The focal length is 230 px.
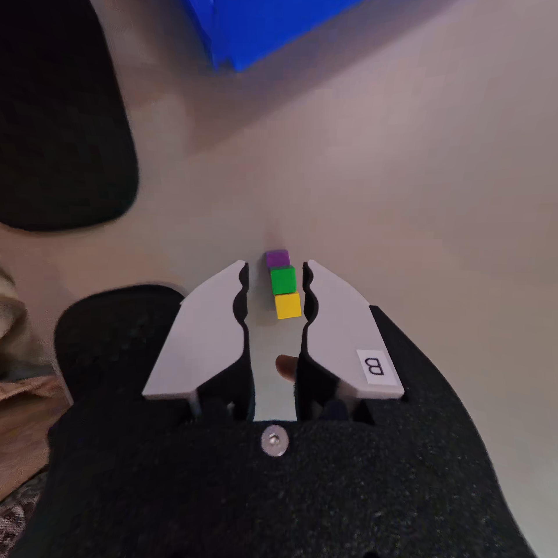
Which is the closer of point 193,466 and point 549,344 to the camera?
point 193,466

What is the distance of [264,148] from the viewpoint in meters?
0.206

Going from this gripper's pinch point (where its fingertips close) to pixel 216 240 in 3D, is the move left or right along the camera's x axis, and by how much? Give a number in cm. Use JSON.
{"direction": "left", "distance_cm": 5.6}

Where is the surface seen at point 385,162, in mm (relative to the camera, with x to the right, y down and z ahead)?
(100, -109, 219)

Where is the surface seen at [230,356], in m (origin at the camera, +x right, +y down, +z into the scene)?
(-0.015, 0.024, 0.072)

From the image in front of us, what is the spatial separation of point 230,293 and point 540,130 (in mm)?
335

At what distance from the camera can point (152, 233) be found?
0.693ft

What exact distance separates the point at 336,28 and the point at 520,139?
0.201 metres

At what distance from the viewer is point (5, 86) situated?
0.166 m

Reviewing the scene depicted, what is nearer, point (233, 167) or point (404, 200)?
point (233, 167)

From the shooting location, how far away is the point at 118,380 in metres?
0.065

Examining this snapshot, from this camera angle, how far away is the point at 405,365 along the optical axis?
0.233ft

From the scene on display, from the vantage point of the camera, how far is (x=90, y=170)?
18.5 cm

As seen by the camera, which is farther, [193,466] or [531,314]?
[531,314]

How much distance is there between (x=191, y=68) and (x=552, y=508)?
2.243 ft

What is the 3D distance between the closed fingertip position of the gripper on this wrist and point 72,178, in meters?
0.179

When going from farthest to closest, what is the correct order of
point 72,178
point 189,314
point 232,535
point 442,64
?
point 442,64 > point 72,178 > point 189,314 > point 232,535

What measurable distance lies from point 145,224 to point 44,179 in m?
0.073

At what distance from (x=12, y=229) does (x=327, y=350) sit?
28.0cm

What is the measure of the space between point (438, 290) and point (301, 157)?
0.197m

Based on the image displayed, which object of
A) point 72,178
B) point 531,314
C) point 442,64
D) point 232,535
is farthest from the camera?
point 531,314

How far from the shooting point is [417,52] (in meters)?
0.202

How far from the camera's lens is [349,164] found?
0.708ft

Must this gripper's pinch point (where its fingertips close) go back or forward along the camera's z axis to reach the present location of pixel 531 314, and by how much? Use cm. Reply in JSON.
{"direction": "forward", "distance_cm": 12.1}

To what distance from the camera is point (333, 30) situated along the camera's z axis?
0.632 feet

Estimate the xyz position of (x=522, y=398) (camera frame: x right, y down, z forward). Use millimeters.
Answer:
(299, 146, 287)

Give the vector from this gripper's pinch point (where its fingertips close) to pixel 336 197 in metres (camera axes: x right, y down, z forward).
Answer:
(0.056, -0.068, 0.076)
